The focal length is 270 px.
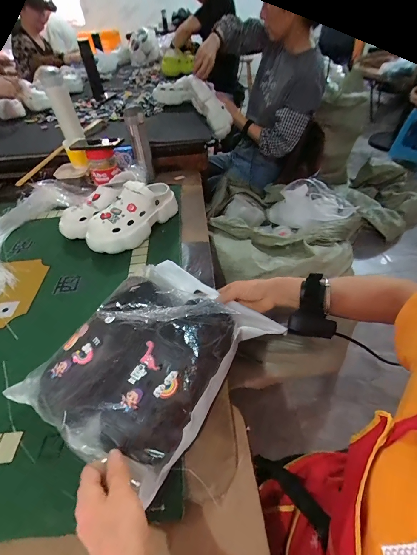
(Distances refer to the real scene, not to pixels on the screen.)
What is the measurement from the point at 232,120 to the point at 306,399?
1.26m

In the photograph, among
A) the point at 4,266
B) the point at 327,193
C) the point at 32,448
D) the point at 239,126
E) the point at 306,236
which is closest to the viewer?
the point at 32,448

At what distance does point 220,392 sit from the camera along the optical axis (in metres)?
0.41

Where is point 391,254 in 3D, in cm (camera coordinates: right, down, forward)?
(139.1, -17.3, 204.9)

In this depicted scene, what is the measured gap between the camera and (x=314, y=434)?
3.432ft

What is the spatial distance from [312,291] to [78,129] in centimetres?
96.5

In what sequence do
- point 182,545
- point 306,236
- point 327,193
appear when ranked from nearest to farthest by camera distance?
point 182,545, point 306,236, point 327,193

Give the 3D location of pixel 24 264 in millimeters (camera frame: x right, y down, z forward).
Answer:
(-465, -33, 682)

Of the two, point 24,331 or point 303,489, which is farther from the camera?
point 24,331

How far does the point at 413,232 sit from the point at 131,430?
7.998 ft

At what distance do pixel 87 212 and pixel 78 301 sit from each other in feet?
0.87

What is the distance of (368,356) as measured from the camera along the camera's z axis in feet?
3.91

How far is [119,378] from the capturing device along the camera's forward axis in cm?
35.4

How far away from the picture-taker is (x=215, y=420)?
0.38 meters

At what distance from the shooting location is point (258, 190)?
131.7cm

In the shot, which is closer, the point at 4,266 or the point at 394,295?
the point at 394,295

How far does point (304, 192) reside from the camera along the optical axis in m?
1.11

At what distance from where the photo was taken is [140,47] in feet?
7.12

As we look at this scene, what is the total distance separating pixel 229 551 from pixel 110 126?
1410mm

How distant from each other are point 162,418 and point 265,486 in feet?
0.82

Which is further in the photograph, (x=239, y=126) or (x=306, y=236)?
(x=239, y=126)

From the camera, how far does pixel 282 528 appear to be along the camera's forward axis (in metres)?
0.39

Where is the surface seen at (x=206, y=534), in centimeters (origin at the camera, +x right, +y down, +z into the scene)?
(-0.3, 30.3, 31.7)
